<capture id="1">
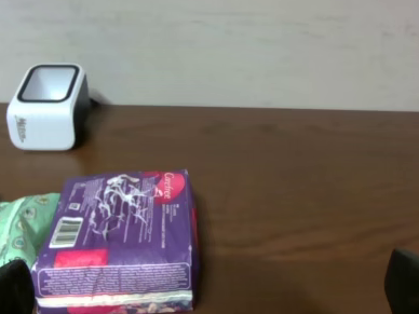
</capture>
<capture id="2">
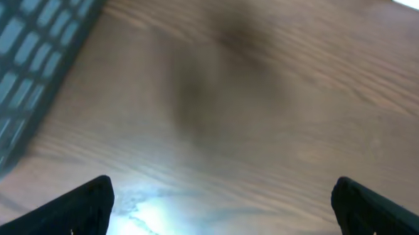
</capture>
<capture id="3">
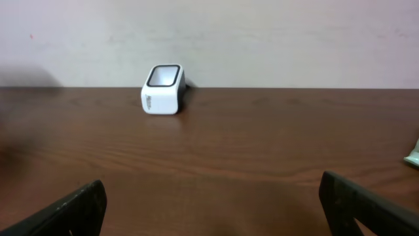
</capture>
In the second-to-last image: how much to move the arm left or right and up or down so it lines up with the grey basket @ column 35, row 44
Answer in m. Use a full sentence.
The in-plane displacement between the gripper axis and the grey basket @ column 35, row 44 amounts to 0.159 metres left and 0.035 metres up.
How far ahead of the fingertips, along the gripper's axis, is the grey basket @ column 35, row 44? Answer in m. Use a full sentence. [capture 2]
Measured along the approach axis, the fingertips are short of the grey basket @ column 35, row 44 by 0.128 metres.
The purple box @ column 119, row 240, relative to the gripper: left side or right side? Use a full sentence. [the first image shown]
Measured against the claw, the purple box @ column 119, row 240 lies left.
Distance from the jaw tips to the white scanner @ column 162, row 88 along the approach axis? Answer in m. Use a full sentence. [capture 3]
The approach depth from the fingertips to the white scanner @ column 162, row 88 is about 0.396 metres.
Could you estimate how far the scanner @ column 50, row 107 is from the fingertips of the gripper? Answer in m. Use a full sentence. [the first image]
Distance from the claw tips to the scanner @ column 50, row 107 is estimated at 0.416 metres.
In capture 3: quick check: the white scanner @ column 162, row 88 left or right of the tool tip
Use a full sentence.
To bring the tool in line with the white scanner @ column 162, row 88, nudge it left.
